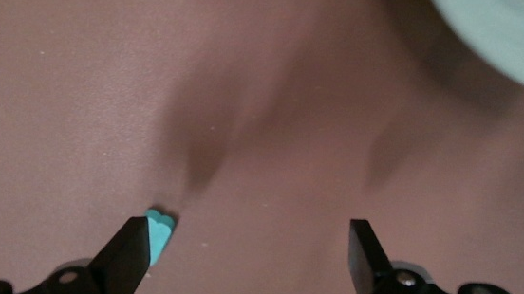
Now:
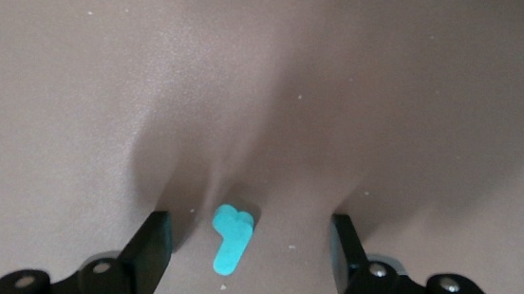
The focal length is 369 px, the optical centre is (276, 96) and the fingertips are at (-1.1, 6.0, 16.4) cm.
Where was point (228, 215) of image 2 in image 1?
[152, 219]
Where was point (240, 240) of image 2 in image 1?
[160, 239]
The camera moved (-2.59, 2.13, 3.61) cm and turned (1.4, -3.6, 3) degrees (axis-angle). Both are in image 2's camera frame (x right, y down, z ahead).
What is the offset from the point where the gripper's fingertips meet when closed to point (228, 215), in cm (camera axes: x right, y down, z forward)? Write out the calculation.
Match in image 1: (152, 219)
Lens distortion: small
Without the rotation = (152, 219) rotated by (-1.4, 3.6, -3) degrees = (183, 232)
Disparity in x = 183 − 228 = -45 px
Pixels from centre = 183 − 276 = -93 px
Depth = (focal length × move right − pixels from centre × move ahead) / disparity = (369 × (-2.59) − (-93) × 3.61) / (-45) = (-955.71 − (-335.73)) / (-45) = -619.98 / (-45) = 13.8 cm
Right of the camera = (x − centre x) × depth / focal length = (228 − 276) × 13.8 / 369 = -1.8 cm
Down from the camera = (y − centre y) × depth / focal length = (215 − 96) × 13.8 / 369 = 4.5 cm
From the fingertips = (right, down, depth) − fingertips = (-1.8, 4.5, 13.8) − (-1.1, 6.0, 16.4) = (-0.7, -1.5, -2.6) cm
Is that point where the fingertips would close? maybe
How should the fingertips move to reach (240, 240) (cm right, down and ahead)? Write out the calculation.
Match in image 1: (160, 239)
Lens distortion: small
Without the rotation = (160, 239) rotated by (-1.4, 3.6, -3) degrees = (192, 252)
Disparity in x = 192 − 240 = -48 px
Pixels from centre = 192 − 276 = -84 px
Depth = (focal length × move right − pixels from centre × move ahead) / disparity = (369 × (-2.59) − (-84) × 3.61) / (-48) = (-955.71 − (-303.24)) / (-48) = -652.47 / (-48) = 13.6 cm
Right of the camera = (x − centre x) × depth / focal length = (240 − 276) × 13.6 / 369 = -1.3 cm
Down from the camera = (y − centre y) × depth / focal length = (240 − 96) × 13.6 / 369 = 5.3 cm
From the fingertips = (right, down, depth) − fingertips = (-1.3, 5.3, 13.6) − (-1.1, 6.0, 16.4) = (-0.2, -0.7, -2.8) cm
Is that point where the fingertips would close? maybe
